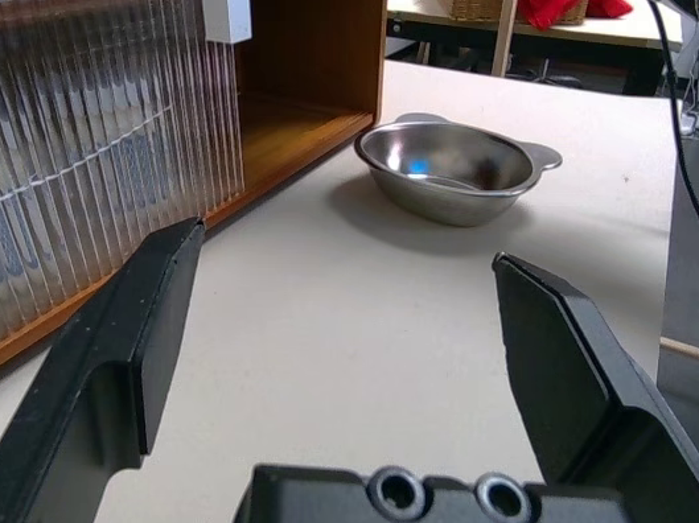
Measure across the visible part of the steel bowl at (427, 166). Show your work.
True size ≈ 12.4 cm
Edge pixels: (355, 148), (524, 192)
Size in the image = sqrt((524 - 355)^2 + (192 - 148)^2) = 175 px
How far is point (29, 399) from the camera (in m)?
0.064
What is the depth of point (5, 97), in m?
0.220
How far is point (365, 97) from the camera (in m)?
0.502
